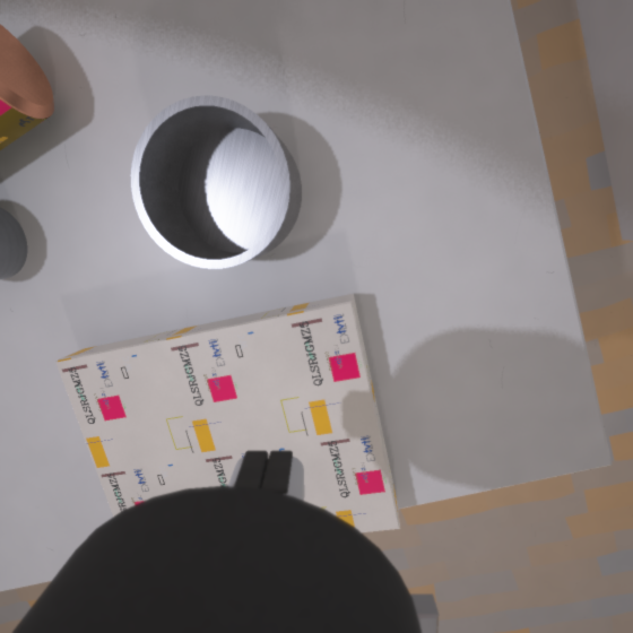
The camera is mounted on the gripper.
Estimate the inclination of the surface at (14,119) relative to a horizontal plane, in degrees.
79°.
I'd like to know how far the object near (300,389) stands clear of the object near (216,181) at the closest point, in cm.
3.0 cm.
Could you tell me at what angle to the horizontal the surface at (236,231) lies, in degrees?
0°.
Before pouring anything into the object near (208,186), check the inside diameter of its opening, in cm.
6.6 cm.
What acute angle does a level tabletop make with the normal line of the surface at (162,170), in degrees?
1°.
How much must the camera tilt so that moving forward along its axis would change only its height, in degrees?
15°.
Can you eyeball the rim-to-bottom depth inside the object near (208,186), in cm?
3.8 cm.
